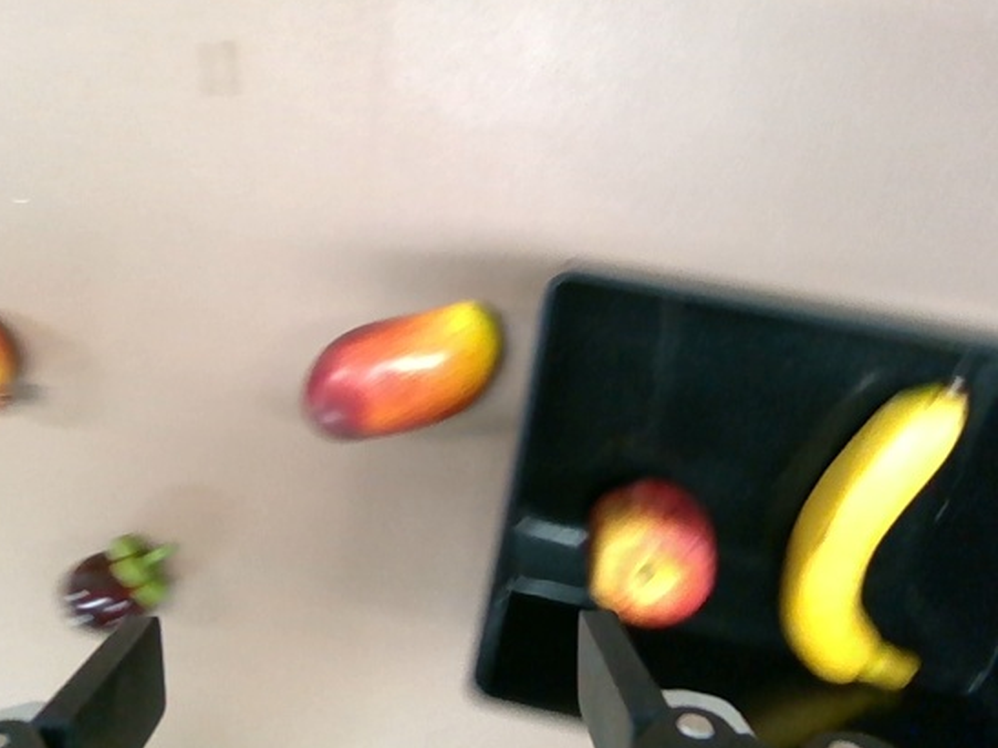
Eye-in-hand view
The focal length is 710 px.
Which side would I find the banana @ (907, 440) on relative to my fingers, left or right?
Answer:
Right
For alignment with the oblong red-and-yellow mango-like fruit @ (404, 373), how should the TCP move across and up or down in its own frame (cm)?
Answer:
Right: 0.1 cm and up: 3.7 cm
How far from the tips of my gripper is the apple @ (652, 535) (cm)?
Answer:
25.4 cm
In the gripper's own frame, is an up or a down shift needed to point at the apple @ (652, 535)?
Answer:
Down
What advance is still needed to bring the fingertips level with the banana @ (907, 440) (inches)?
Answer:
7.9 in
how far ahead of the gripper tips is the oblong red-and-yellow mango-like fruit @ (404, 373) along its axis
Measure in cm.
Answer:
22.0 cm
